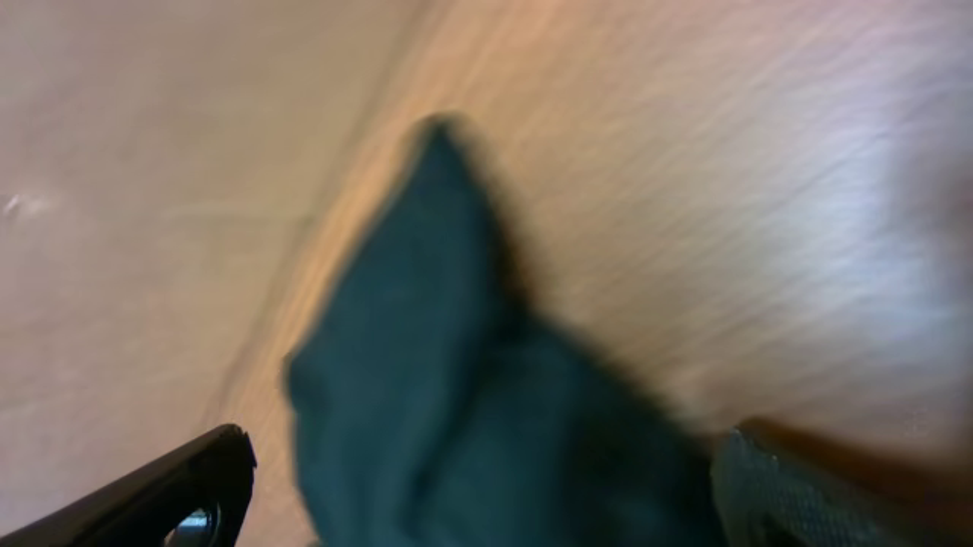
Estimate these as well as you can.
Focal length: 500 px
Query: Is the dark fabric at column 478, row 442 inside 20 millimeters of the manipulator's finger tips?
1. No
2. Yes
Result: 1
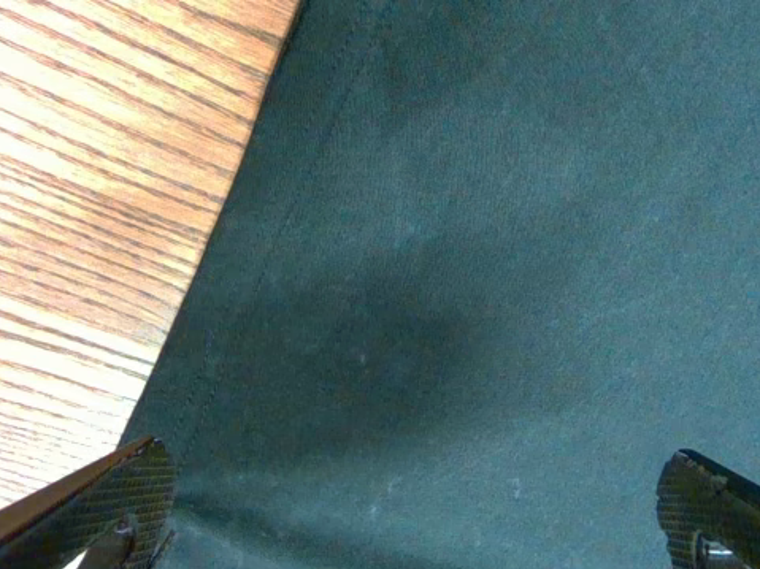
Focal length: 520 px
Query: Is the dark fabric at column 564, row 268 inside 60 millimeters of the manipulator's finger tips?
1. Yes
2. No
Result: 2
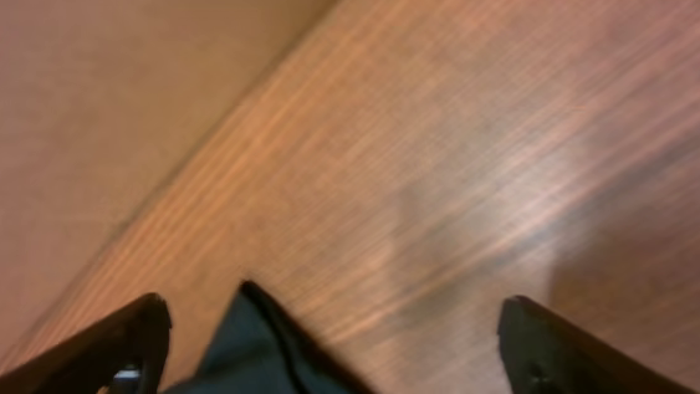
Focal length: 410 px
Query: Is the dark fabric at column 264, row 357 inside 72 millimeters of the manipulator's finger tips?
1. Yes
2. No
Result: 2
